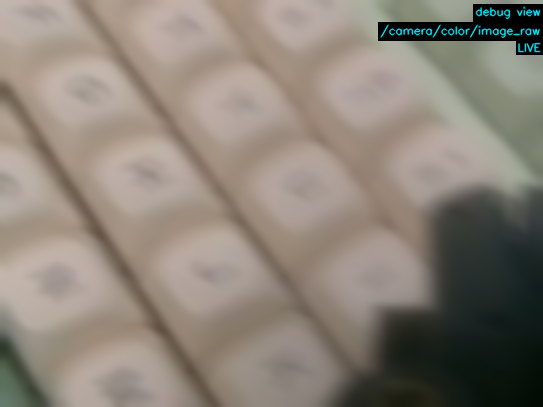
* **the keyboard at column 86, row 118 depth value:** 14.3 centimeters
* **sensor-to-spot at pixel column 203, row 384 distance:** 12.4 centimeters
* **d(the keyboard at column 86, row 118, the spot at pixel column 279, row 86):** 3.1 centimeters
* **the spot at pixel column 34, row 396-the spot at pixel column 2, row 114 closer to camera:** The spot at pixel column 34, row 396
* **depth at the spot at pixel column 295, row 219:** 13.4 centimeters
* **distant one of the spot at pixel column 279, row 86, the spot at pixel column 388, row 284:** The spot at pixel column 279, row 86
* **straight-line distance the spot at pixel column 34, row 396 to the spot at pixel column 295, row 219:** 4.3 centimeters
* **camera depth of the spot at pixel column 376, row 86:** 14.4 centimeters
